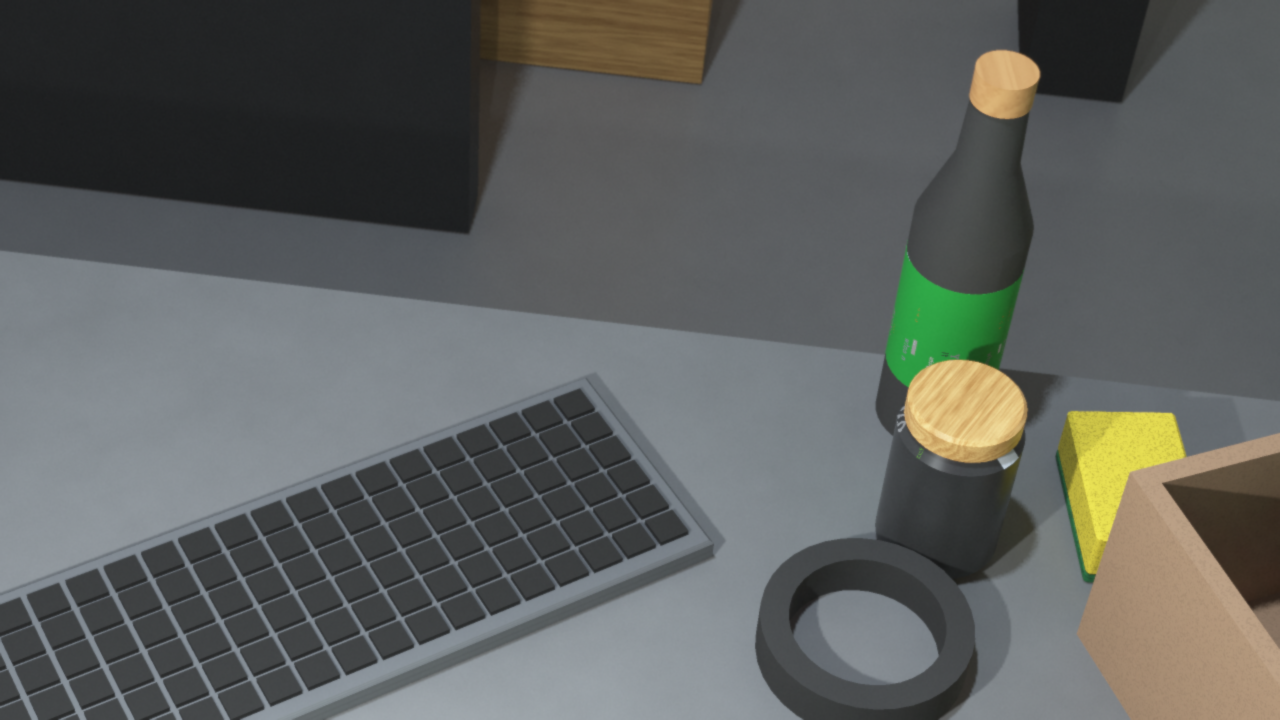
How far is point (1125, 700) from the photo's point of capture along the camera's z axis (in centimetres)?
105.3

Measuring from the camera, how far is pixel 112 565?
1.058 meters

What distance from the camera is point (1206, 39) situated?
8.176ft

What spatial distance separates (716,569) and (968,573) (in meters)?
0.126

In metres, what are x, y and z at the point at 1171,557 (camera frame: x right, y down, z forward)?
(0.238, 0.088, 0.983)

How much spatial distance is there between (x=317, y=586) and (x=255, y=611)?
1.27 inches

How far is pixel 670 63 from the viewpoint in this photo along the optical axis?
2.356 metres

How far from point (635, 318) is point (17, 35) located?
63.9 cm

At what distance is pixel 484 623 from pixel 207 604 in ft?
0.432

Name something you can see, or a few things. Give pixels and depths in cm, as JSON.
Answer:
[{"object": "jar", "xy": [953, 465], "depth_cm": 104.4}]

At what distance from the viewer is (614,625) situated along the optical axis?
1072 millimetres

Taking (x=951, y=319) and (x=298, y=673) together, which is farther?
(x=951, y=319)

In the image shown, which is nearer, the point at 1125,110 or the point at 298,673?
the point at 298,673

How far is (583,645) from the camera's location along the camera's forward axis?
1063mm

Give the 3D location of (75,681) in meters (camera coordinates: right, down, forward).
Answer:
(-0.259, 0.148, 1.009)

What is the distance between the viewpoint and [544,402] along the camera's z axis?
1.152 meters

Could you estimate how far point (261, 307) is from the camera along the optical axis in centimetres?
121.3

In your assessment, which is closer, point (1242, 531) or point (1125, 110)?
point (1242, 531)
